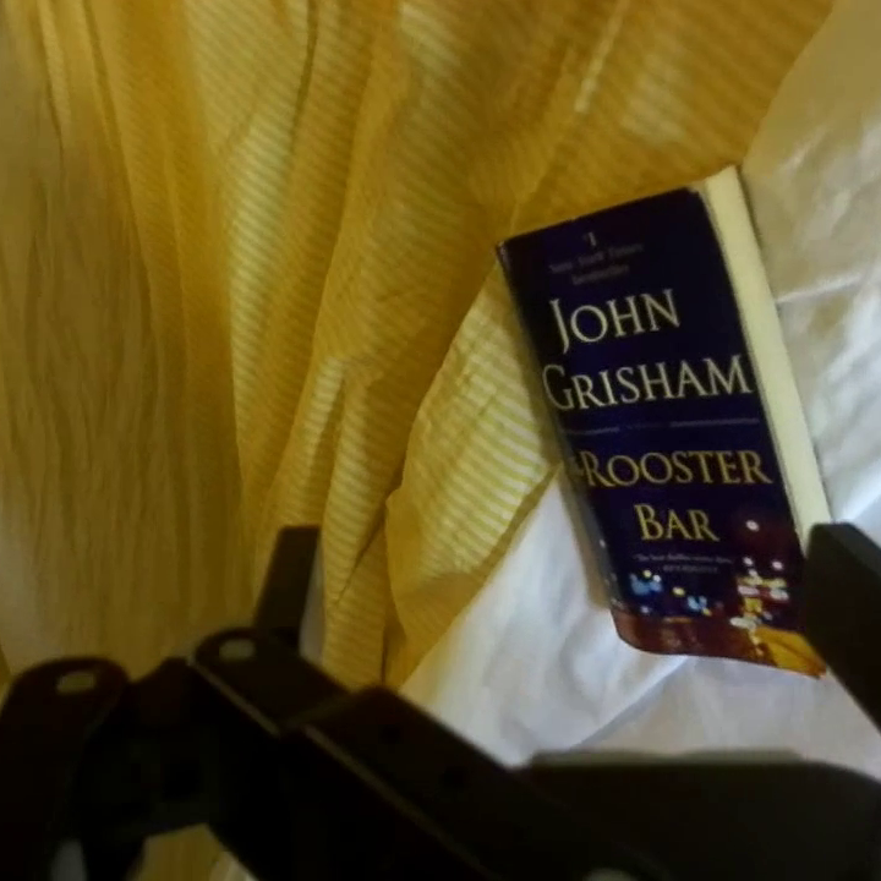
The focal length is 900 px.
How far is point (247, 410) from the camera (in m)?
0.617
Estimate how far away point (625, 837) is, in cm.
8.3
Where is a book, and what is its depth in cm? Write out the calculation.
Location: (636, 279)
Edges: (615, 207), (755, 662)
Span in pixels = √((755 − 615)² + (662 − 207)²) = 476 px
True span ≈ 18.9 cm
Distance = focal length × true span ÷ span in pixels = 900 × 18.9 ÷ 476 = 35.7 cm
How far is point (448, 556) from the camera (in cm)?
45.6
